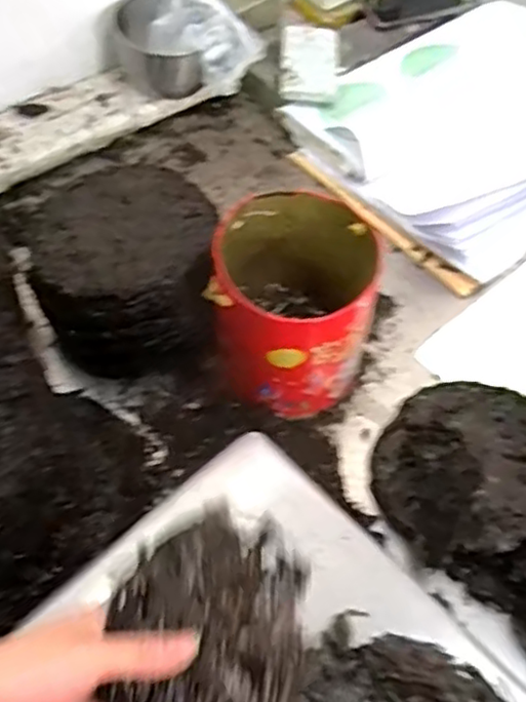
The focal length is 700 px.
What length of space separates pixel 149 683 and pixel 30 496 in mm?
187

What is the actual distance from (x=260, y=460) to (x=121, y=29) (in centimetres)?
72.4

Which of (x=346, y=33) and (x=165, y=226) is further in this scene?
(x=346, y=33)

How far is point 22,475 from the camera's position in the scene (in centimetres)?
49.9

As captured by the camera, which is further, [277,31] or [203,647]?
[277,31]

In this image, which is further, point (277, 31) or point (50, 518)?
point (277, 31)

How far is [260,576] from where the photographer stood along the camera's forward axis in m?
0.400

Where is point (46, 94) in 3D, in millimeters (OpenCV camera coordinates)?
(-302, -359, 1004)

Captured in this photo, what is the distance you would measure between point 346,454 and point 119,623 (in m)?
0.401

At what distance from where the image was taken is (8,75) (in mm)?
951

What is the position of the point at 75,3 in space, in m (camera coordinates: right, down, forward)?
(-0.242, -0.449, 0.926)

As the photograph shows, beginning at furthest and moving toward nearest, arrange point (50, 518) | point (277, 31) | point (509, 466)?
point (277, 31) → point (509, 466) → point (50, 518)

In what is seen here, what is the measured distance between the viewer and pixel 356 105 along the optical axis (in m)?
1.029

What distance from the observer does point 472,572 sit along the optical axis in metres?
0.673

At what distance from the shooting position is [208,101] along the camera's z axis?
1.055 meters

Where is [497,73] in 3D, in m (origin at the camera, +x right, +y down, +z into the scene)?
(0.364, -0.429, 1.066)

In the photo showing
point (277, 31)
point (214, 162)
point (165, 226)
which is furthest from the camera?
point (277, 31)

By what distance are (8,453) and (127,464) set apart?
19.1 cm

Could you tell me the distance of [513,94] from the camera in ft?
3.442

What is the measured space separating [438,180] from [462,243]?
0.158 meters

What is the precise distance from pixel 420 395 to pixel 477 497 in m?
0.143

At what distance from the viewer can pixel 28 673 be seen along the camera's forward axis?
355 millimetres

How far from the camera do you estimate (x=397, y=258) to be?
921mm
